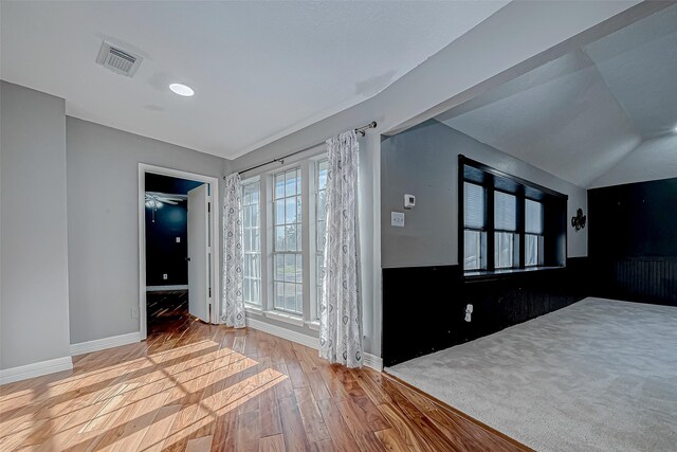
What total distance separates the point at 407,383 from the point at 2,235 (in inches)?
140

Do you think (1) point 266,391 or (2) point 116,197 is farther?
(2) point 116,197

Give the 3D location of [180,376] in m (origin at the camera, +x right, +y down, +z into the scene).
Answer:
(-1.38, 1.31, 2.50)

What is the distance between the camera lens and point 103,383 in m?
2.37

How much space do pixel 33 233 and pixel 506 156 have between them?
17.8 ft

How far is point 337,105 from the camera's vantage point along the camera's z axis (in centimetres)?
287

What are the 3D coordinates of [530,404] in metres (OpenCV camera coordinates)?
(1.31, 1.22, 1.96)

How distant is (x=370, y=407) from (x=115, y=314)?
3.13m

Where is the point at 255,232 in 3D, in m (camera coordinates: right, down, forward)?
(-1.22, 0.09, 4.21)

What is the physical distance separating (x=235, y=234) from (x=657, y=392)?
4.48 meters

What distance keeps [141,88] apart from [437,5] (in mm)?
2471

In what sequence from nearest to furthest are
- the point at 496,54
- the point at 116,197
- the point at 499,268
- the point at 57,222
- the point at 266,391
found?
the point at 496,54, the point at 266,391, the point at 57,222, the point at 116,197, the point at 499,268

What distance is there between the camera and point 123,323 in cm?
338

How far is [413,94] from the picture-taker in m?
2.27

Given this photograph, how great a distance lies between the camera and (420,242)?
2.90 m

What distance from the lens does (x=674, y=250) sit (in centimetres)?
552

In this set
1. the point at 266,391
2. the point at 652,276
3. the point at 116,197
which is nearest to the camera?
the point at 266,391

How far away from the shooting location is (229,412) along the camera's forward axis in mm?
1940

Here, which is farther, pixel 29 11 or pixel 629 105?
pixel 629 105

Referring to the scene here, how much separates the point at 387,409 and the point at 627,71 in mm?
3922

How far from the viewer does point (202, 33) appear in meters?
1.87

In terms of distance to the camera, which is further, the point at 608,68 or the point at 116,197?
the point at 116,197

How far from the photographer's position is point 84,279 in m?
3.12
